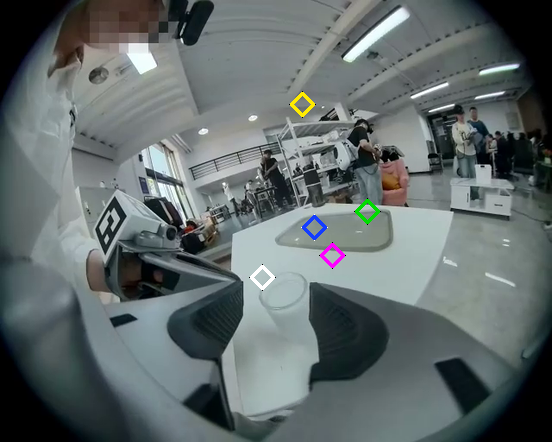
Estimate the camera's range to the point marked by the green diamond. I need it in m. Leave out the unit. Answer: 0.443
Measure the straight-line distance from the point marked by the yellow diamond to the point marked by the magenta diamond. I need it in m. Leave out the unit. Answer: 3.561
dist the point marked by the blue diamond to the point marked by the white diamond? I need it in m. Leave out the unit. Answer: 0.273
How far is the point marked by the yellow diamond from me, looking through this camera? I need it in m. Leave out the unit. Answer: 2.451
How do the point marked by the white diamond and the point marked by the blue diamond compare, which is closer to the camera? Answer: point marked by the white diamond
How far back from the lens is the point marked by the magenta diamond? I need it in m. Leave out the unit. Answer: 0.289
